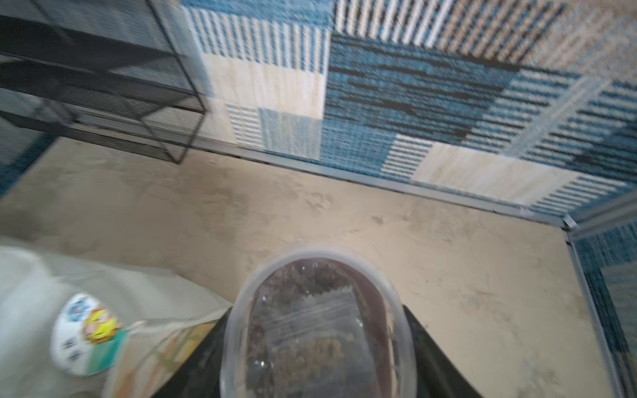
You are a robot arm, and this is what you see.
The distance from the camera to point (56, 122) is 52.3 centimeters.
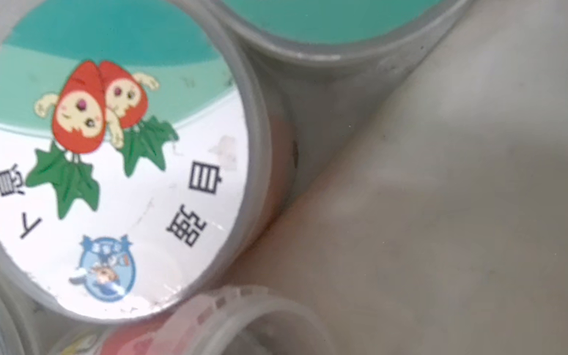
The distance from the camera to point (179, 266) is 11.1 centimeters.
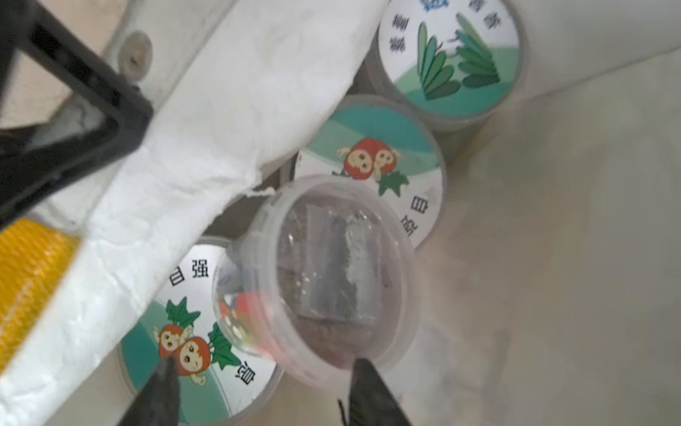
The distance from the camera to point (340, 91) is 16.7 centimeters.
